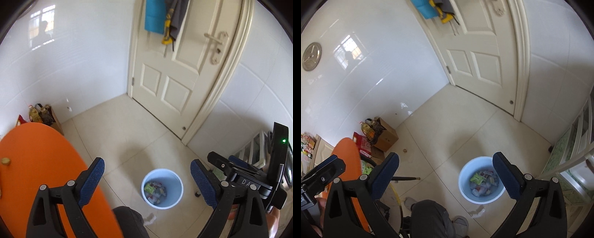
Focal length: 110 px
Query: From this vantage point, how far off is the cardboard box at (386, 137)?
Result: Roughly 111.5 cm.
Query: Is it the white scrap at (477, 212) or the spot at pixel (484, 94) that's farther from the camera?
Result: The spot at pixel (484, 94).
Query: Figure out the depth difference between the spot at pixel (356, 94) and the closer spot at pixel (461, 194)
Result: Roughly 20.0 cm.
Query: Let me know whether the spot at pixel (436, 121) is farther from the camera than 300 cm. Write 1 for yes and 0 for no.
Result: 0
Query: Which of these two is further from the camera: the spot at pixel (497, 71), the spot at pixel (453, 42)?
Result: The spot at pixel (453, 42).
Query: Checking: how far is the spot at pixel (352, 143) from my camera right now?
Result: Roughly 29.9 cm.
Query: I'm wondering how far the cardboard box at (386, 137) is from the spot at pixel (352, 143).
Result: Roughly 87.7 cm.
